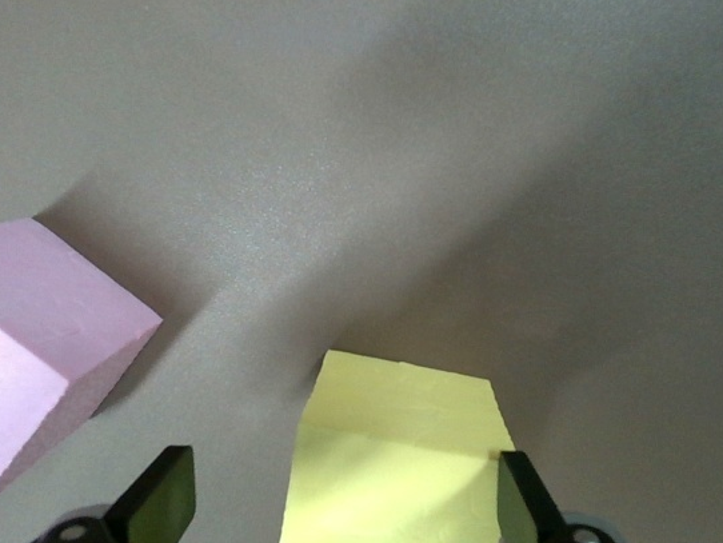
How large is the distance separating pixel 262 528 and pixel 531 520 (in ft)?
0.48

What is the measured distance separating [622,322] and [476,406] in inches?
2.58

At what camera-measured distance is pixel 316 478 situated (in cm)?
14.4

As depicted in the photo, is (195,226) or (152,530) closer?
(152,530)

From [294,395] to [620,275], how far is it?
13.2 centimetres

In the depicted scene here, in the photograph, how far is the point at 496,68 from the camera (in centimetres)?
17.4

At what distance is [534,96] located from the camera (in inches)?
6.87

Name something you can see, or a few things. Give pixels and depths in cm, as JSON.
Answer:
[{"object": "yellow block", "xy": [394, 476], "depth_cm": 14.3}]

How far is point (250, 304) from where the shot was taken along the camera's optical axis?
200 mm

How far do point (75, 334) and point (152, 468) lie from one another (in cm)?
5.7

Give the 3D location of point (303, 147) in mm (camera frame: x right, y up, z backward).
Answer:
(-21, 44, -186)

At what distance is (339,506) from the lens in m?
0.14

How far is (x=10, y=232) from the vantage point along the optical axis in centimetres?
18.3

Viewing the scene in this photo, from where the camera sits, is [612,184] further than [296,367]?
No

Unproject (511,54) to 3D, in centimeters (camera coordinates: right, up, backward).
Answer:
(5.0, 7.3, -17.2)

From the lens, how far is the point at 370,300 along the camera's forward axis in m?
0.20

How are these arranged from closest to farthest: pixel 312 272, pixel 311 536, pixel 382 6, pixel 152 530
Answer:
1. pixel 152 530
2. pixel 311 536
3. pixel 382 6
4. pixel 312 272

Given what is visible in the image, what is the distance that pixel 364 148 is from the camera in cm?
18.4
